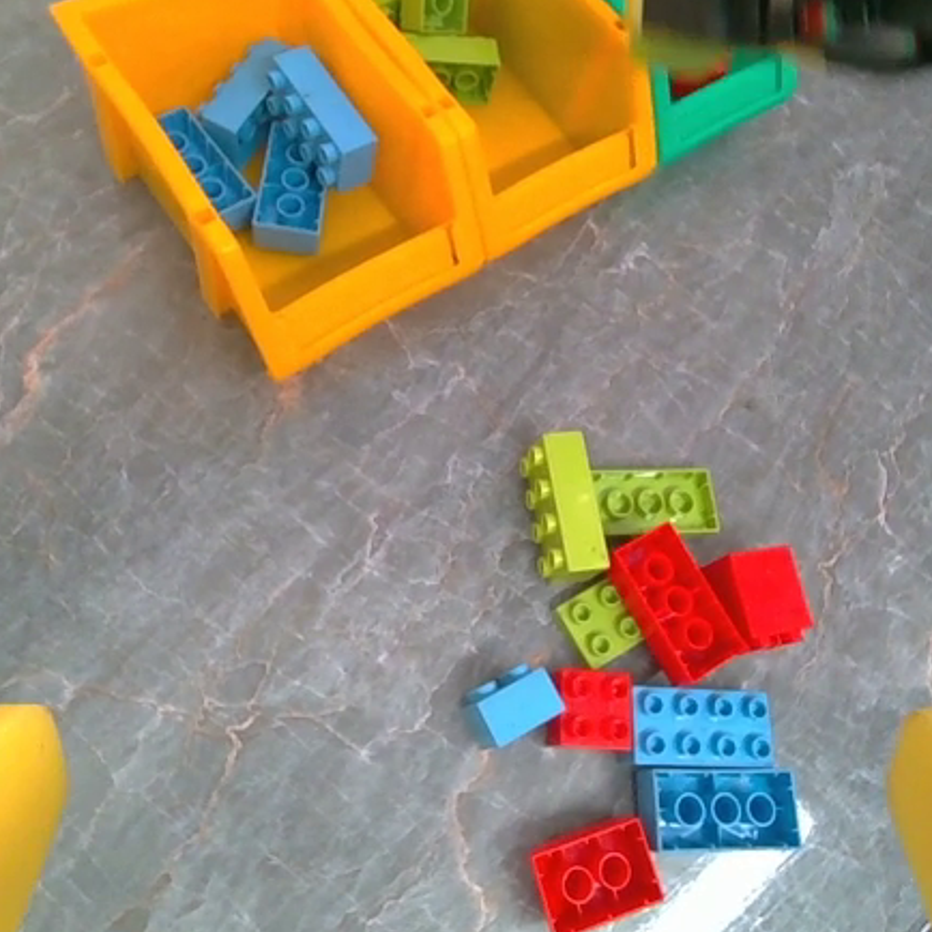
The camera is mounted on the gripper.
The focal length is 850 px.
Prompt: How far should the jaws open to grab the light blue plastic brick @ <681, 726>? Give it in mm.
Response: approximately 31 millimeters

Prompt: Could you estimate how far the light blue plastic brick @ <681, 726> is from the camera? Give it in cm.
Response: approximately 35.9 centimeters

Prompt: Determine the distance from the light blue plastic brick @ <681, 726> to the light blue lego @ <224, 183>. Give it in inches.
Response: approximately 13.1 inches

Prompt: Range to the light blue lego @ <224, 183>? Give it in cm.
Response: approximately 41.7 centimeters

